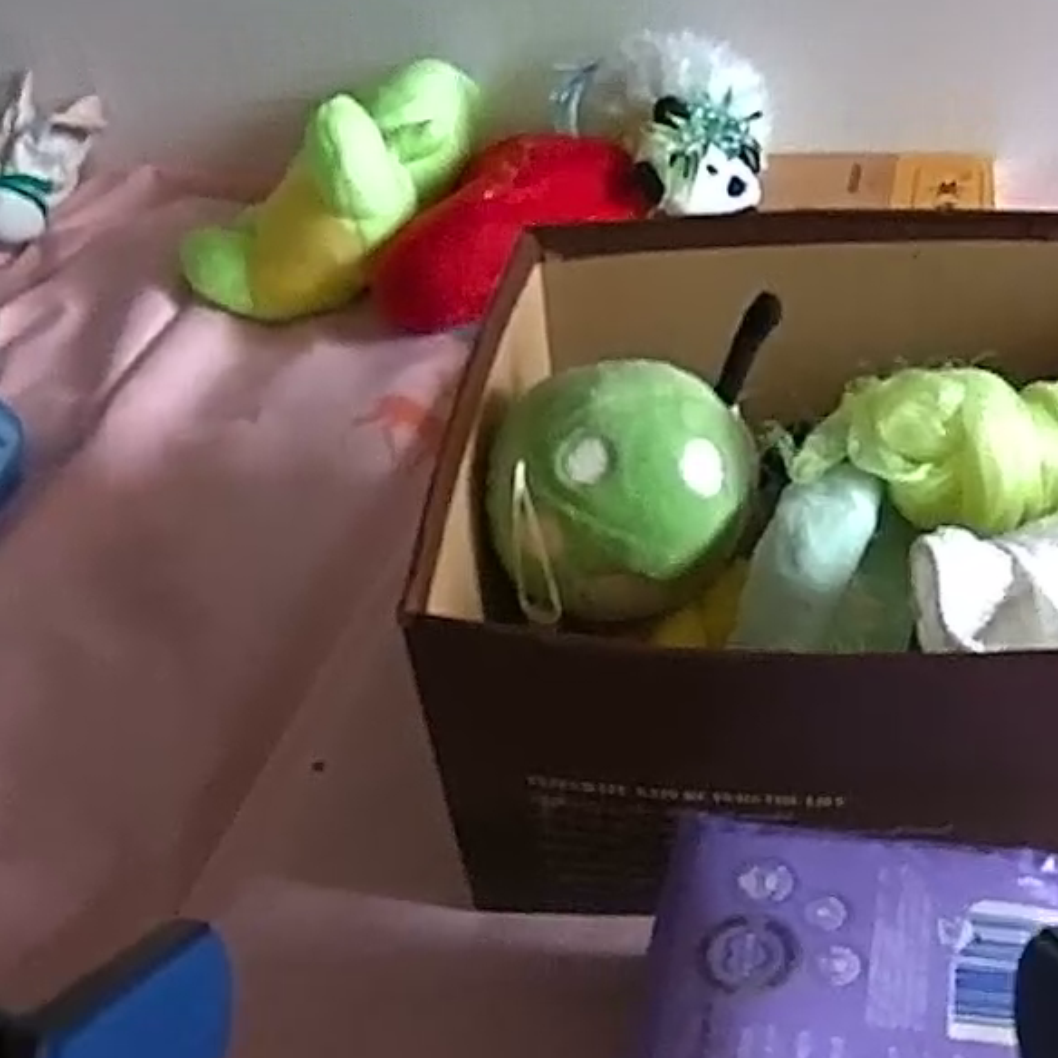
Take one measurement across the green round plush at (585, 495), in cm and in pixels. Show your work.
Real span ≈ 7.9 cm
Endpoints: (482, 504), (758, 480)
Span in pixels = √((758 - 482)² + (504 - 480)²) = 277 px
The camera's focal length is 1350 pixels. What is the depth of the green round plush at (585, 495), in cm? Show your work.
Depth = focal length · real span / span in pixels = 1350 · 7.9 / 277 = 38.5 cm
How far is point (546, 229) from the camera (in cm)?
45.4
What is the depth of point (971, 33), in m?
0.668
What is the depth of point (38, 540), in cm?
53.0
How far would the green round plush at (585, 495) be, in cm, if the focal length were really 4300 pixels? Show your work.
Depth = focal length · real span / span in pixels = 4300 · 7.9 / 277 = 122.6 cm
